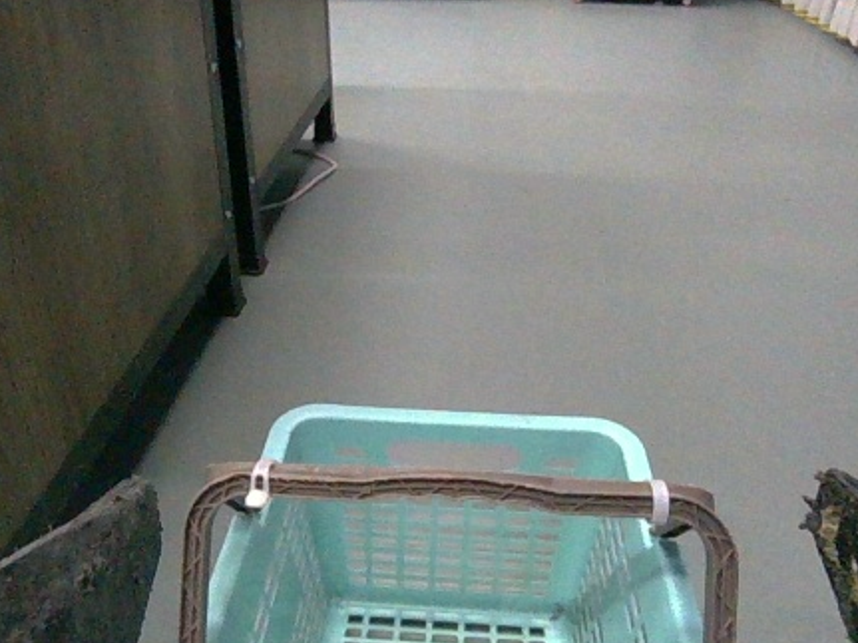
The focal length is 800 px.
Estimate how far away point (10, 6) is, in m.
0.57
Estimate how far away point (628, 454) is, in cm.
58.9
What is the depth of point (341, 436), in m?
0.64
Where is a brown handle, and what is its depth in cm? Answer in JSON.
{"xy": [580, 498], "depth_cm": 38.6}
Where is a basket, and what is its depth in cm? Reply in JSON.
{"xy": [421, 628], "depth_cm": 67.4}
